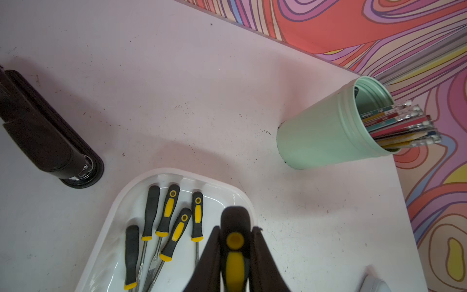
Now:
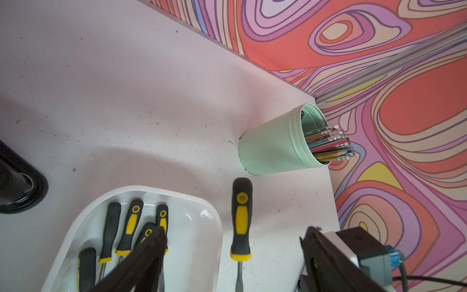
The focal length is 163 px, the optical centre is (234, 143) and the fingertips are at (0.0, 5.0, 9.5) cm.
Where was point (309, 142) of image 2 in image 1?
[367, 125]
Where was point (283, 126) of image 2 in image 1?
[331, 107]
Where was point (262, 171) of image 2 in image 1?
[305, 164]
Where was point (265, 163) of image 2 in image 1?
[310, 154]
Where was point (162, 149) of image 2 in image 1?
[198, 138]
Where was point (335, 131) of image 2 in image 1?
[406, 107]
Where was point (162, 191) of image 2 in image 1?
[196, 176]
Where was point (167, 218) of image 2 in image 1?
[202, 205]
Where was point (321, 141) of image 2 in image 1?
[385, 122]
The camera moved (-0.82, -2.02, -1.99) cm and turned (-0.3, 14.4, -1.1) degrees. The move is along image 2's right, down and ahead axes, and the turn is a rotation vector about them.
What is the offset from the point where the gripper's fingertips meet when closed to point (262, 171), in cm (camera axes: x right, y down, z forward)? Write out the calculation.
In image 1: (305, 164)
Lens distortion: small
Without the rotation = (305, 164) rotated by (0.3, -14.4, 1.1) degrees = (260, 163)
Shift in y = 163 − 171 = -8 px, too small to triangulate
Depth by eye ≈ 34.6 cm
Right of the camera ≈ 6.0 cm
Down from the camera ≈ 5.6 cm
From the fingertips = (right, down, depth) − fingertips = (6.0, 5.6, 34.6) − (0.0, 5.0, 9.5) = (6.0, 0.6, 25.1) cm
Would closing now pinch that exact spot? no
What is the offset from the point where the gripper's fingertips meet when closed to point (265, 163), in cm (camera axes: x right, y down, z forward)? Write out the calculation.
In image 1: (310, 154)
Lens distortion: small, but non-square pixels can throw off triangulation
Depth by eye ≈ 31.7 cm
Right of the camera ≈ 6.1 cm
Down from the camera ≈ 3.5 cm
From the fingertips = (right, down, depth) − fingertips = (6.1, 3.5, 31.7) − (0.0, 5.0, 9.5) = (6.1, -1.5, 22.2) cm
Would closing now pinch that exact spot? no
